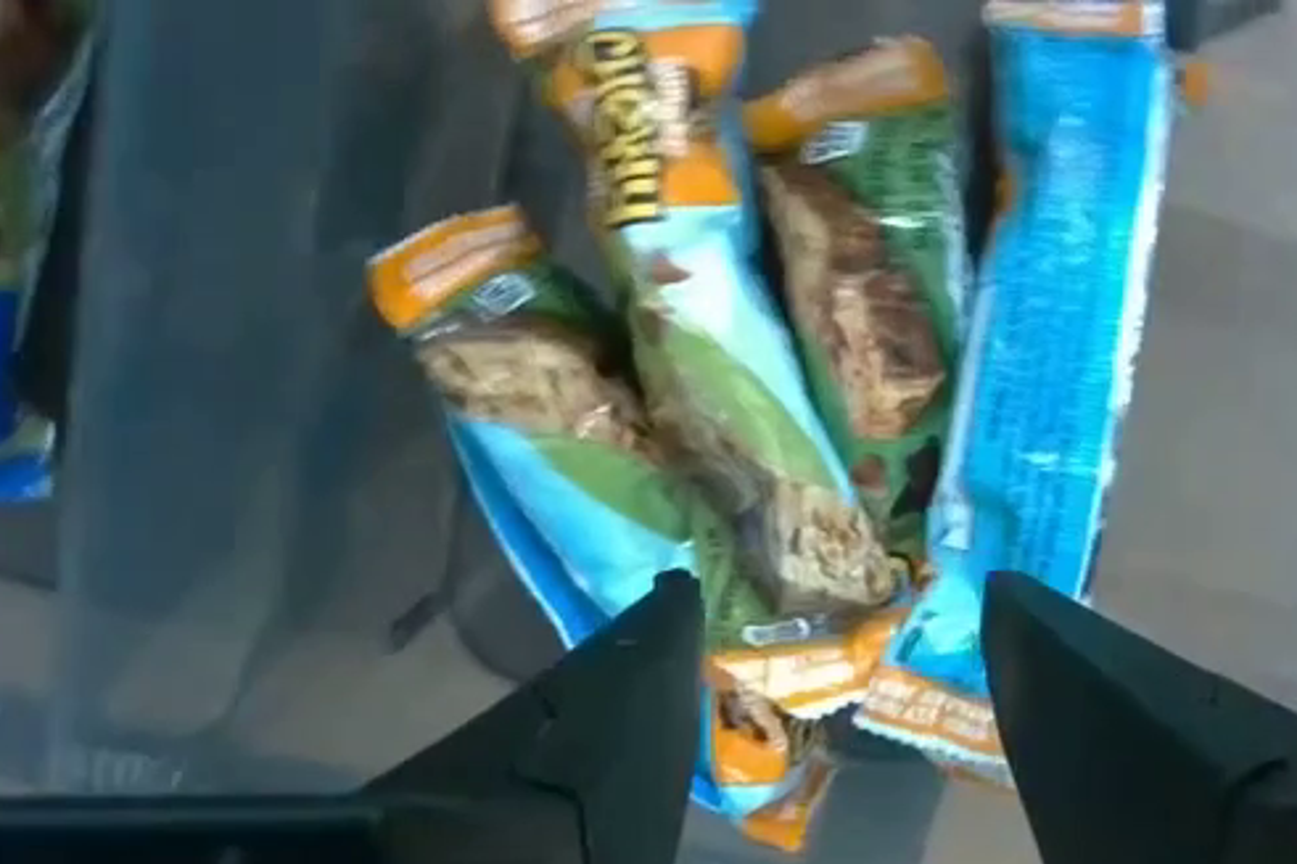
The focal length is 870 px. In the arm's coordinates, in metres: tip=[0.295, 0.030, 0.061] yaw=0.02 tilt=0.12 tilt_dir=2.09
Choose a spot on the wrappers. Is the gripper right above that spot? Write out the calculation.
Wrappers: pixel (735, 450)
Where the gripper would land: (856, 527)
Offset right in the image ≈ -0.020 m
Offset up in the image ≈ 0.013 m
Image right, in the arm's axes = (cos(yaw), sin(yaw)) = (cos(0.02), sin(0.02)) = (1.000, 0.020)
Image up, in the arm's axes = (-sin(yaw), cos(yaw)) = (-0.020, 1.000)
Move = offset right × image right + offset up × image up = -0.020 × (1.000, 0.020) + 0.013 × (-0.020, 1.000) = (-0.020, 0.013) m
Goal = tip + move = (0.295, 0.030) + (-0.020, 0.013) = (0.275, 0.043) m
Length of the move = √((-0.020)² + 0.013²) = 0.024 m
Lined up (within 0.02 m)? 0.024 ≥ 0.02, so no
